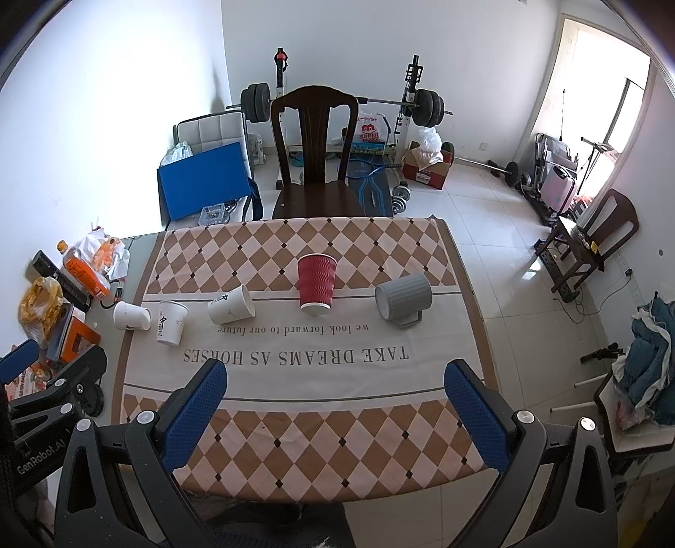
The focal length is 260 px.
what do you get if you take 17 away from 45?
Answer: it's 28
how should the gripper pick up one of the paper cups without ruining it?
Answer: close gently around the sides and stop as soon as it's held, since paper crushes easily.
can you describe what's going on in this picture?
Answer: a table with a diamond-patterned cloth has several cups and a mug on it, with dark robot arms reaching in from the near side. behind it there's a wooden chair and a barbell on a rack, and more chairs and gym gear sit off to the right of the tiled room.
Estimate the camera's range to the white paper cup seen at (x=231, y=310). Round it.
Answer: 50 cm
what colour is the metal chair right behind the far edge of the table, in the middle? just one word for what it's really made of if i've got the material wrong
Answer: wood
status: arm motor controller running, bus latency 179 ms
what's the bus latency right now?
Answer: the bus latency is 179 ms.
